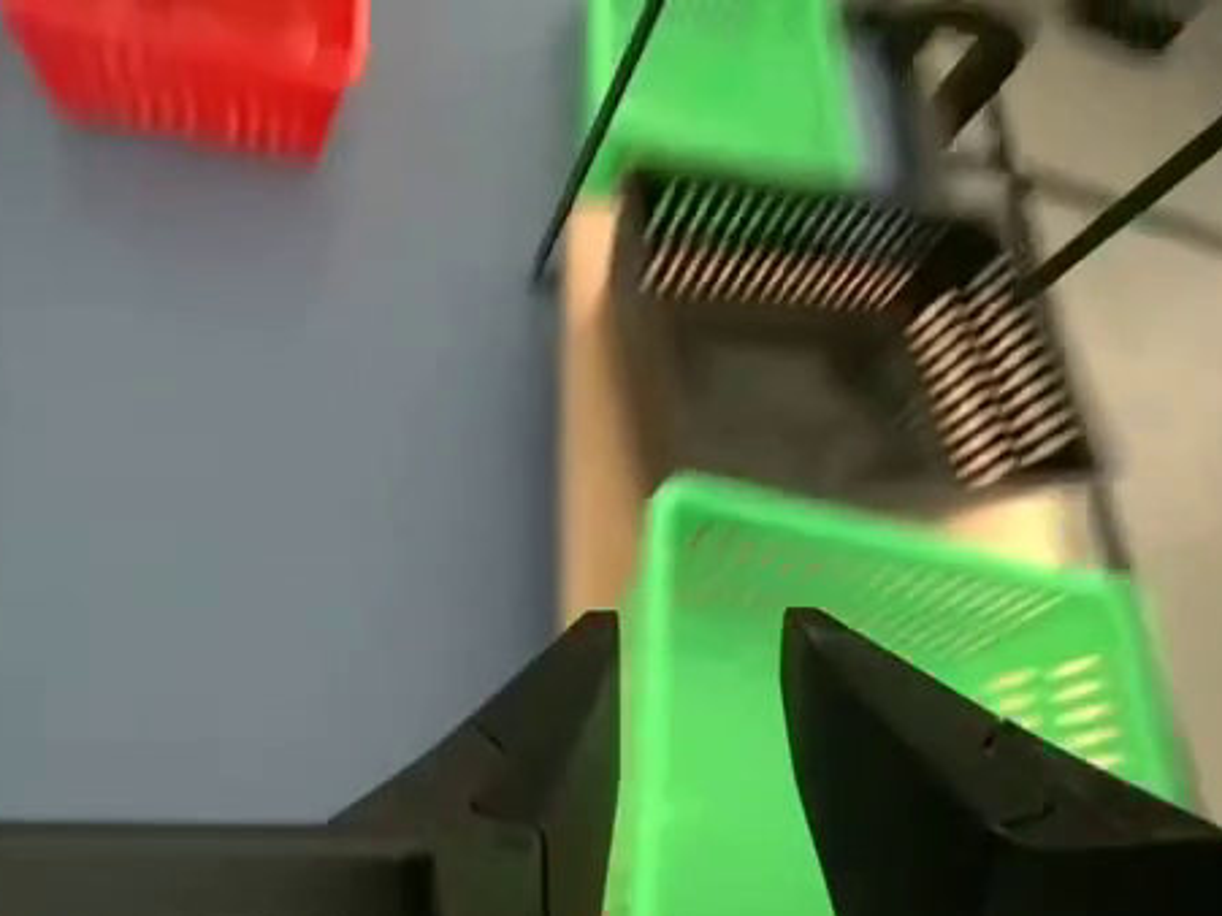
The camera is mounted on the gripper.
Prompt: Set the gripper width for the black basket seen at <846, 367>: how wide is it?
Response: About 10.4 cm

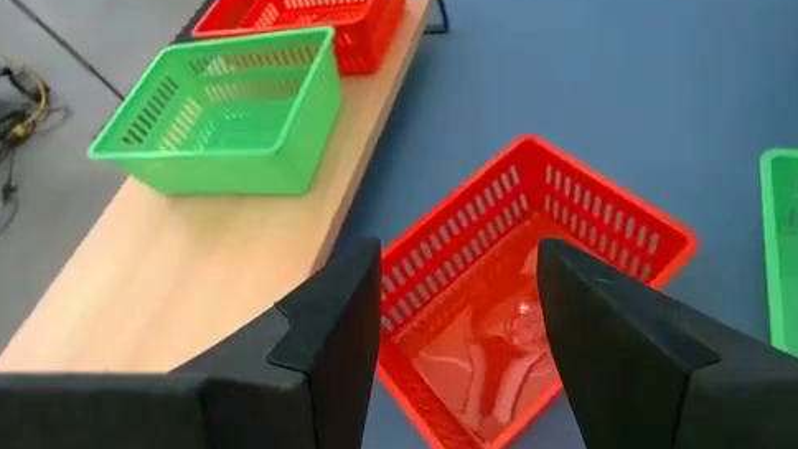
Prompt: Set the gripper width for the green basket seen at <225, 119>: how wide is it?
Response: About 15.1 cm

